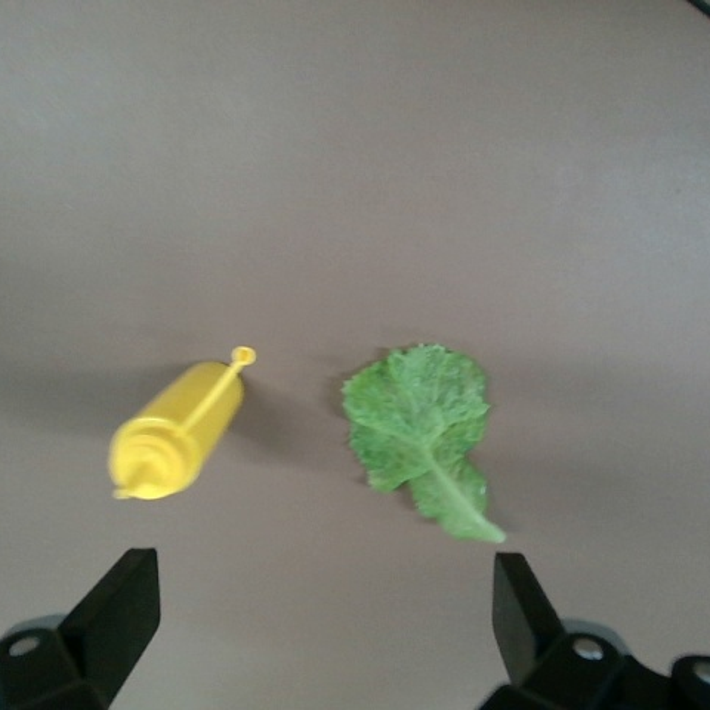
If the goal is to move the gripper away from the mustard bottle, is the correct sideways direction left or right?
Answer: right
Horizontally in the photo, is the path from the mustard bottle to the crinkled green lettuce leaf to the right or to the left?
Answer: right
Does moving the gripper forward 16cm result in the fingertips stopping short of the crinkled green lettuce leaf?
Answer: yep
do the fingertips overshoot the mustard bottle when the gripper goes 10cm forward?
Answer: nope
